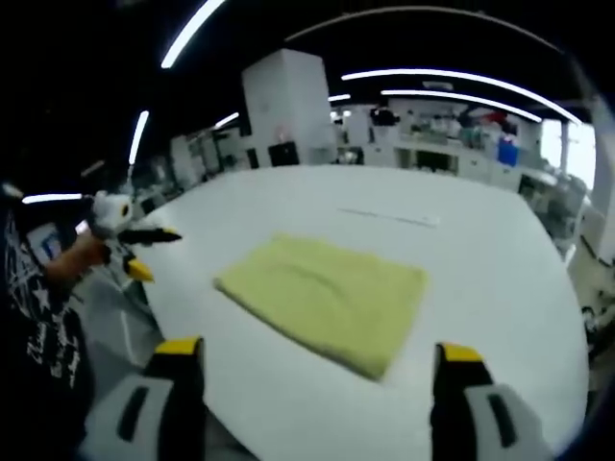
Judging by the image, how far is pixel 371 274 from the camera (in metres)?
0.341

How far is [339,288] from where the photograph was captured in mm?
326

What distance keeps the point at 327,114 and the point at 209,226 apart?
3.190 m

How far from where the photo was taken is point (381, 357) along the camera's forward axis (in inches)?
8.42

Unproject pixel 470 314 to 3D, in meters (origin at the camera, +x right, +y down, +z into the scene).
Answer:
(0.237, 0.099, 0.232)

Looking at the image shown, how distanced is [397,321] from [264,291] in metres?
0.226

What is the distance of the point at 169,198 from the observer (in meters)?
3.985

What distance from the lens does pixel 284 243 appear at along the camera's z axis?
47.5cm

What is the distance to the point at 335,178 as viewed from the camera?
94.0 cm

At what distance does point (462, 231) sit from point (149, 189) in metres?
5.823

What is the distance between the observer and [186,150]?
4.312m

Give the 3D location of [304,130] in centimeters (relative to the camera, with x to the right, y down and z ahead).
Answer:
(-16.9, -177.0, 260.9)

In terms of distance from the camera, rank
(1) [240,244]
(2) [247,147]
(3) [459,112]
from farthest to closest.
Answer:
(3) [459,112], (2) [247,147], (1) [240,244]

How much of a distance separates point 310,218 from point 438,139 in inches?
165.82

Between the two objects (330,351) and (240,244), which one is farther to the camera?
(240,244)

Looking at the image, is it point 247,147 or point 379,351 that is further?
point 247,147

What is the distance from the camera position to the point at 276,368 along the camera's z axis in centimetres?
22.5
